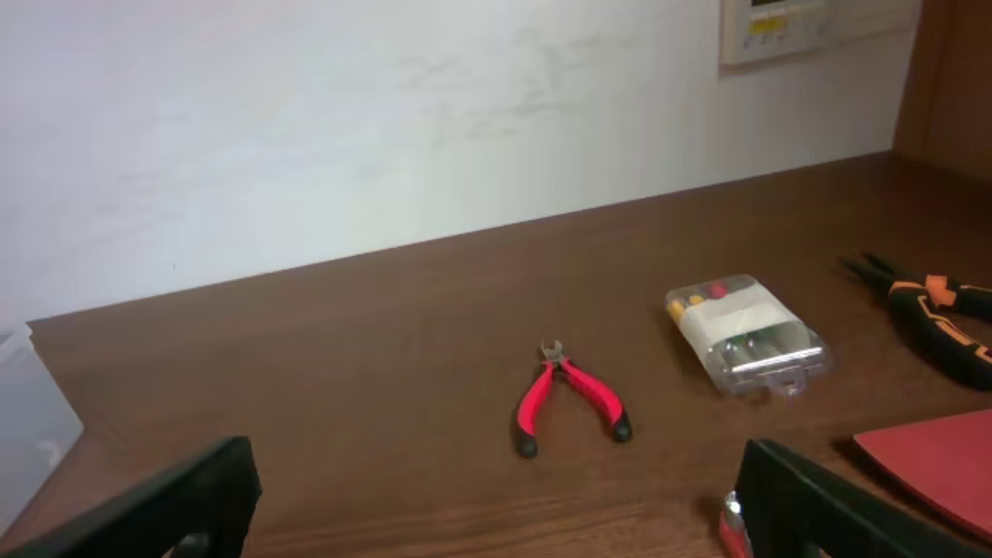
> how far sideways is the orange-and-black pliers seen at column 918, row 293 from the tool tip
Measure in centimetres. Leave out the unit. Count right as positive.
30.2
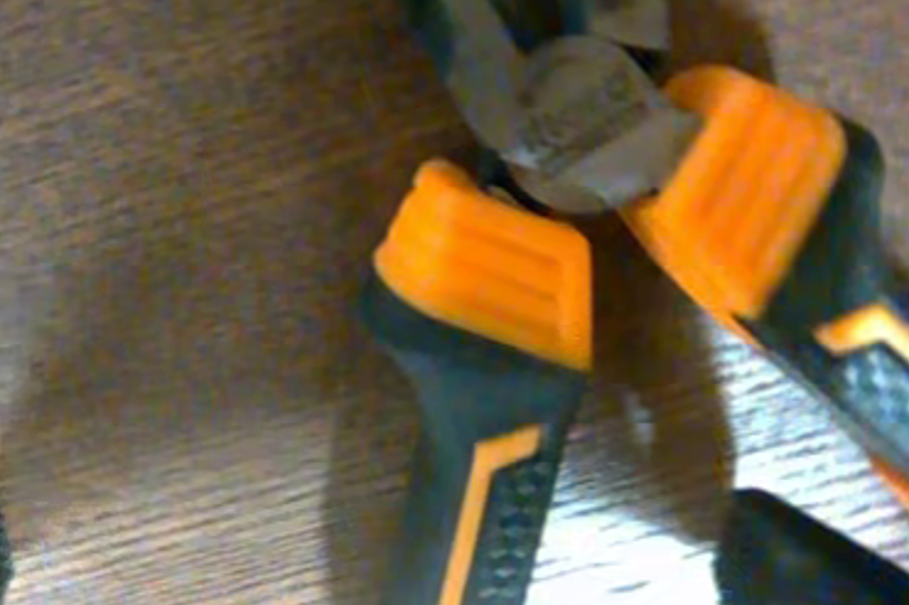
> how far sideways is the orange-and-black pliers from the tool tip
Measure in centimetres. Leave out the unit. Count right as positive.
3.4
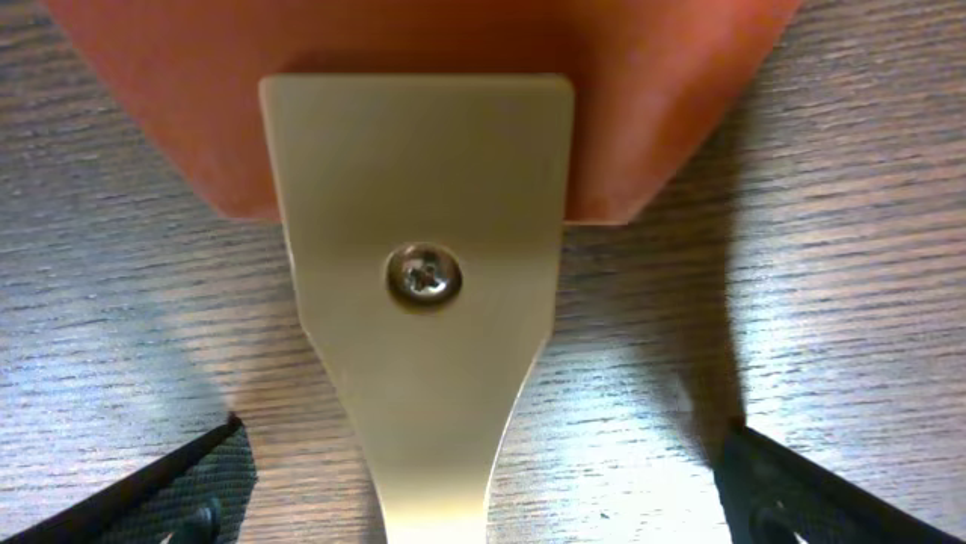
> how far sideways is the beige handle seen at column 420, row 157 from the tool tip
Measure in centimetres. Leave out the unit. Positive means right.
-0.6
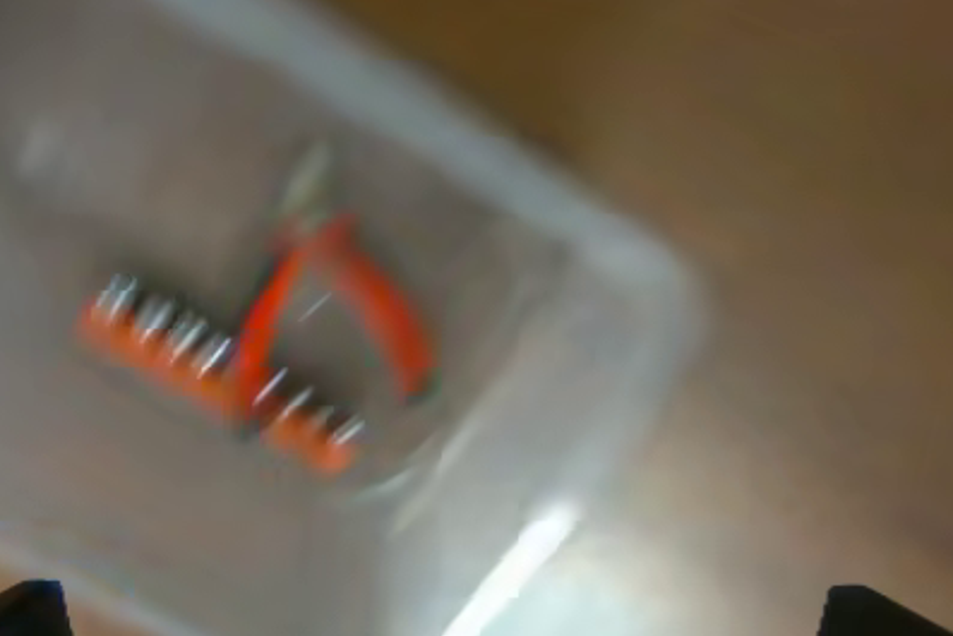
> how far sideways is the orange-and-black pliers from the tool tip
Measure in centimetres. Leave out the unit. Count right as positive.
-5.0
